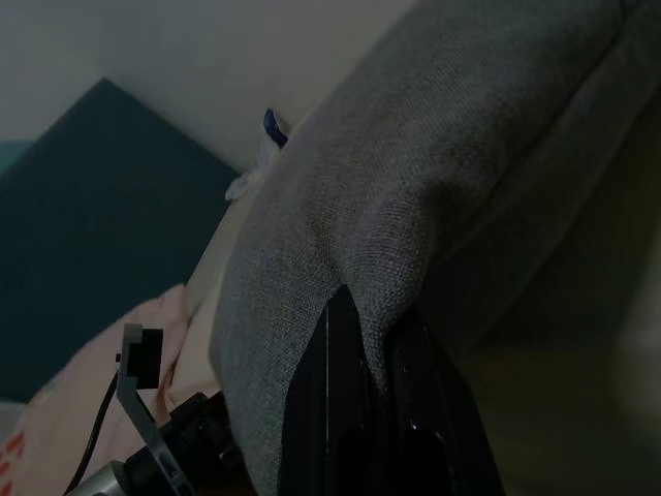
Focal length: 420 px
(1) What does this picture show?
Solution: It shows a close, dimly lit view of grey knitted fabric held between black gripper fingers, with pink fabric and a dark teal surface in the background.
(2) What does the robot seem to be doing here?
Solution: Gripping and lifting grey fabric
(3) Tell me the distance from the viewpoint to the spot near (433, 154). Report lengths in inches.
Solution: 4.1 inches from the camera.
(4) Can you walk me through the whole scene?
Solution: In a dim, tilted view, dark gripper fingers pinch a piece of grey knitted cloth that drapes across much of the picture. At the lower left there is a black and metallic device with a cable, next to some pale pink fabric. Behind them are a dark teal panel-like shape and a plain pale wall.
